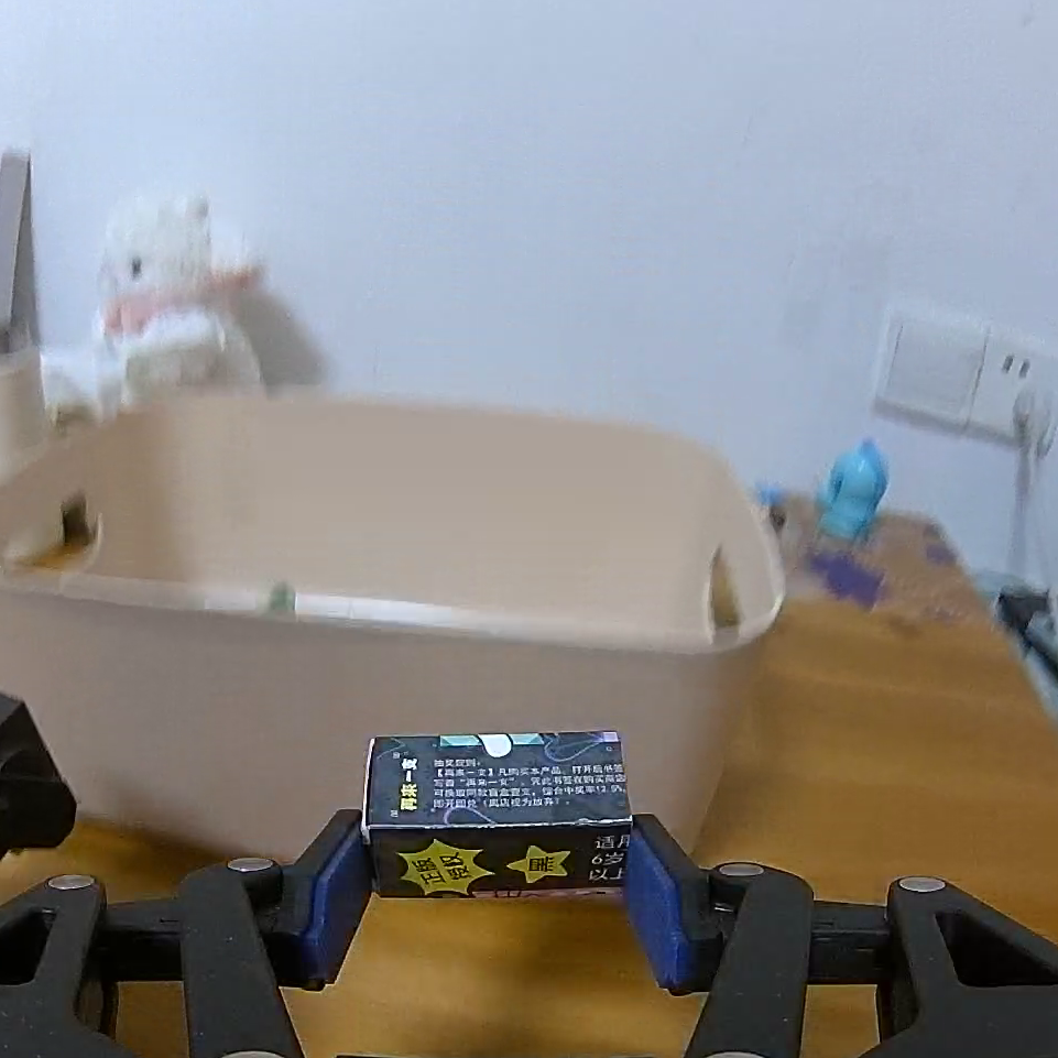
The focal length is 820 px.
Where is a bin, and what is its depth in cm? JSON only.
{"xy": [395, 708], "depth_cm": 22.1}
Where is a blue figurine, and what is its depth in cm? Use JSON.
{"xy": [854, 493], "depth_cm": 56.3}
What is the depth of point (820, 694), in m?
0.402
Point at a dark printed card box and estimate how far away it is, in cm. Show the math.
Pixel: (500, 813)
Opposite edges: (362, 819), (630, 812)
Size in pixels = sqrt((630 - 362)**2 + (819 - 812)**2) = 268 px
Actual size ~ 4.4 cm
Depth = focal length * actual size / size in pixels = 820 * 4.4 / 268 = 13.5 cm
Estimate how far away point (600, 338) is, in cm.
62.1
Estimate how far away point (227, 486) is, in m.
0.405
